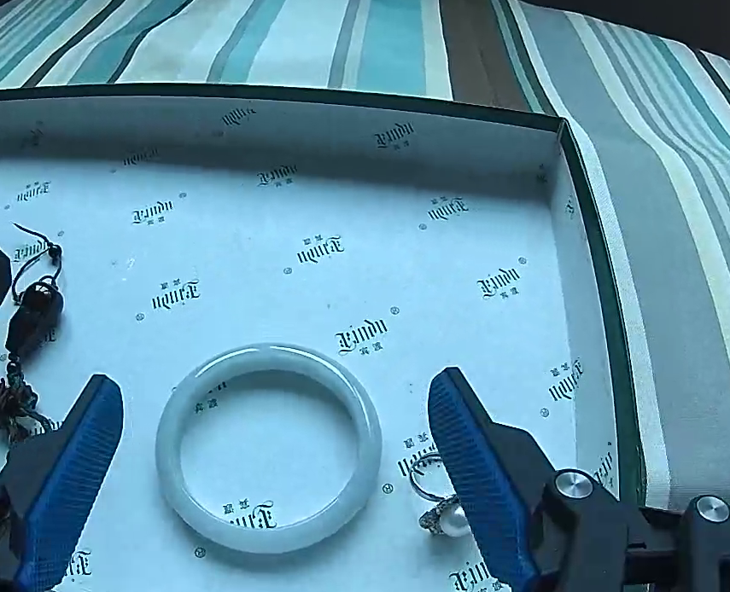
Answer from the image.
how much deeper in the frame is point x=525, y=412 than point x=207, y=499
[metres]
approx. 0.024 m

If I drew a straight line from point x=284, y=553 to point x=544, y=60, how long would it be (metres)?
approx. 0.367 m

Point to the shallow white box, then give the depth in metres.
x=254, y=118, 0.228 m

